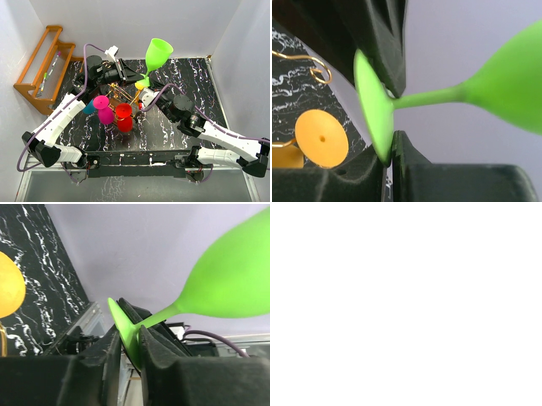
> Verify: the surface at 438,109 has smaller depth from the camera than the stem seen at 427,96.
no
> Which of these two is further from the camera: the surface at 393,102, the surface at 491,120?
the surface at 491,120
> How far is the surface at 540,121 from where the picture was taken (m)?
approx. 0.108 m
